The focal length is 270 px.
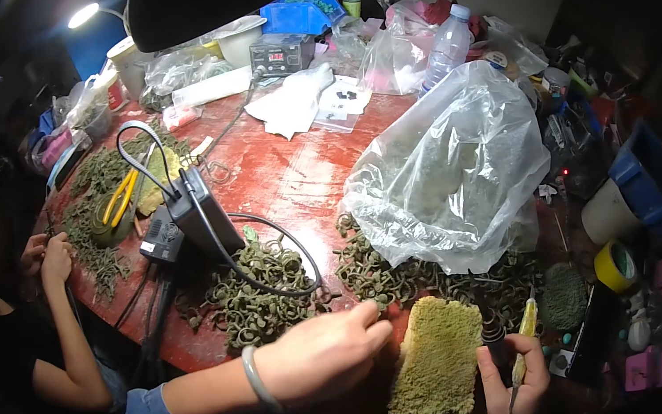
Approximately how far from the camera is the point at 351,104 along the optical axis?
1.625 feet

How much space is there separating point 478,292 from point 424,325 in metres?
0.100

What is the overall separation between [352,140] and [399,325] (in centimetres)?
29.9

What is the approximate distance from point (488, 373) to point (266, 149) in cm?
44.7

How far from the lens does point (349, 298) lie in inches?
12.49

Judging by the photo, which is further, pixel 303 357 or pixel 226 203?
pixel 226 203

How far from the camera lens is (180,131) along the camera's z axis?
49.1 cm

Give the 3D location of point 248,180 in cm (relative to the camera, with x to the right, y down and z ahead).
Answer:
(-13.0, -4.3, 41.7)

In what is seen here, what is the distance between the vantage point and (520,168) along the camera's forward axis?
212 mm

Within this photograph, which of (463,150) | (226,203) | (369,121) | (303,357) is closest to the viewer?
(303,357)

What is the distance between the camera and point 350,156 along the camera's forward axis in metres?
0.433

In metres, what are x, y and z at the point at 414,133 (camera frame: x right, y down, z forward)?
(0.097, -0.088, 0.303)

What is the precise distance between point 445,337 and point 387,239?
124mm

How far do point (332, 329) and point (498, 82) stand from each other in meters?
0.275

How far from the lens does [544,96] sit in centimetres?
45.5

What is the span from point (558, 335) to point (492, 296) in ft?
0.460

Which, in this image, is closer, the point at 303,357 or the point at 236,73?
the point at 303,357

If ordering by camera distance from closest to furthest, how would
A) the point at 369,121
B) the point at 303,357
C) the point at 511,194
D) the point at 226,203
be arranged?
1. the point at 303,357
2. the point at 511,194
3. the point at 226,203
4. the point at 369,121

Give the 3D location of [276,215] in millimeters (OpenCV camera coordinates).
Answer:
(-77, 12, 383)

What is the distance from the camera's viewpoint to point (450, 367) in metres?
0.228

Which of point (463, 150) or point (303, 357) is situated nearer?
point (303, 357)

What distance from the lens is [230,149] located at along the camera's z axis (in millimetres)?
453

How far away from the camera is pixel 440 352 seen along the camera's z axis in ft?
0.781
